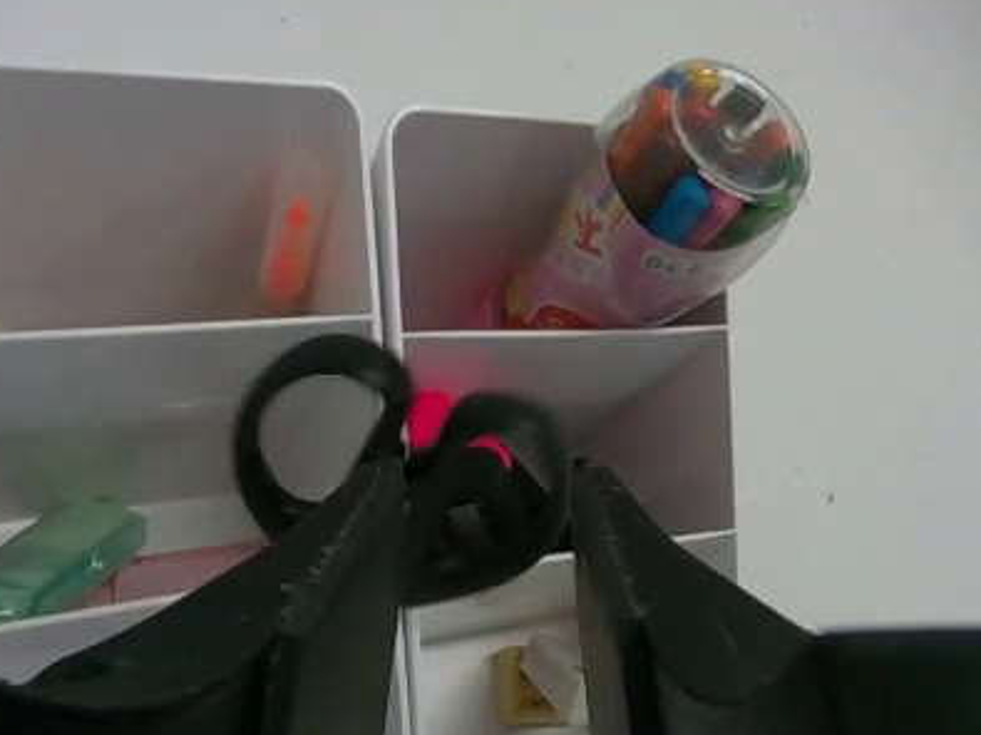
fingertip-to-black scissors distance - 7.3 cm
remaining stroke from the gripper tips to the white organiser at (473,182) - 11.4 cm
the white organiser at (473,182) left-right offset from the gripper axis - left: 0.6 cm
